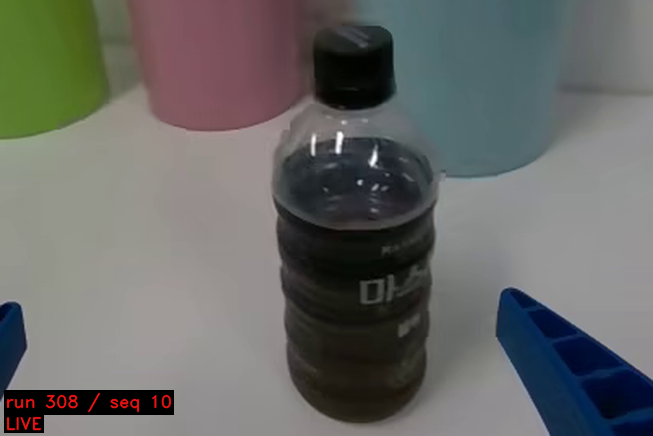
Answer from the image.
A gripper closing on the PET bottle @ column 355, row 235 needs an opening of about 0.06 m.
